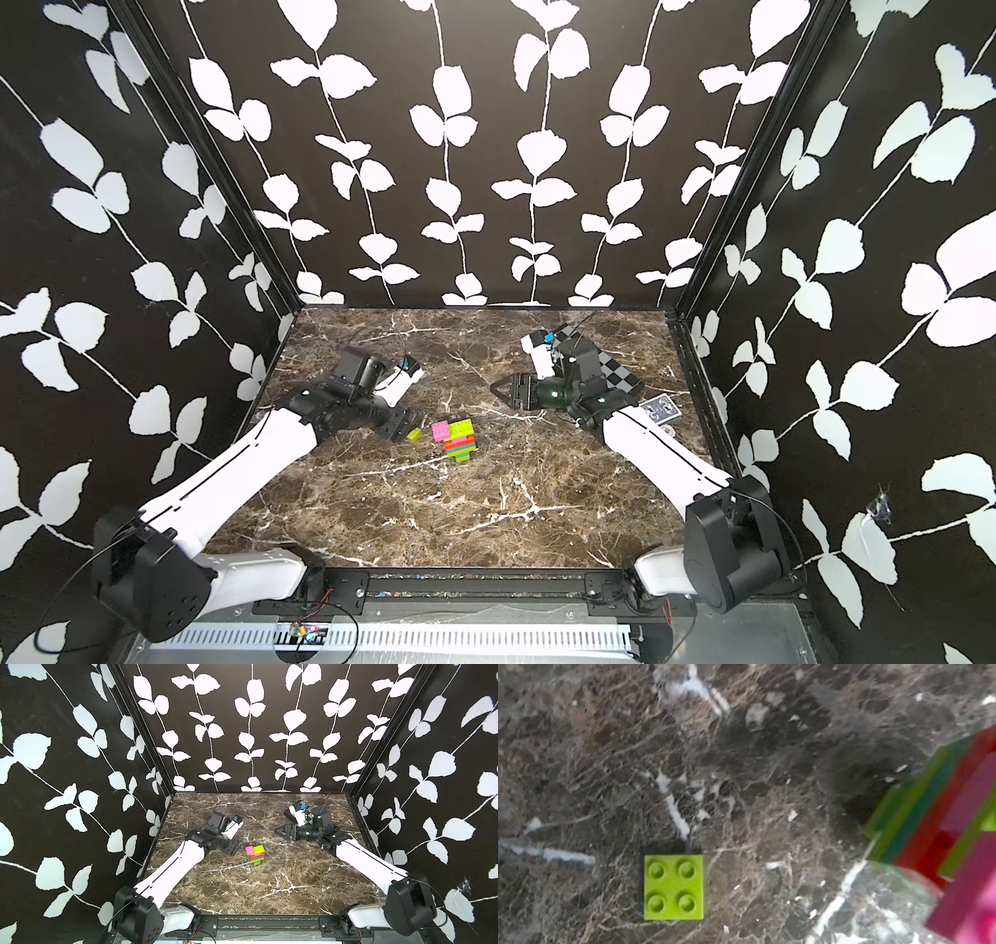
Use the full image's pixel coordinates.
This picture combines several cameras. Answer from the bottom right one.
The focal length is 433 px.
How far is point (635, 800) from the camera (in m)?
0.25
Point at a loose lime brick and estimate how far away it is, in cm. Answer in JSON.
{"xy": [673, 886], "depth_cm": 22.8}
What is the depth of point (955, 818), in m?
0.15
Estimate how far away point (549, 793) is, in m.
0.26
